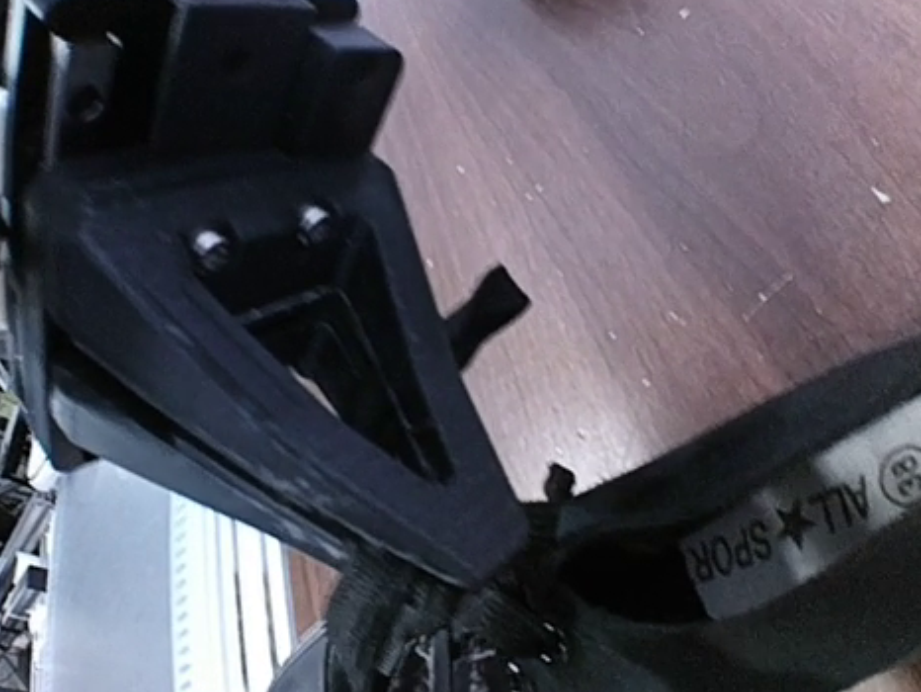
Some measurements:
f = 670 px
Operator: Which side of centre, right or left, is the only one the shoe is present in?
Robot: right
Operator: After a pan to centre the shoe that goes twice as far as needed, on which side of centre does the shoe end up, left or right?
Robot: left
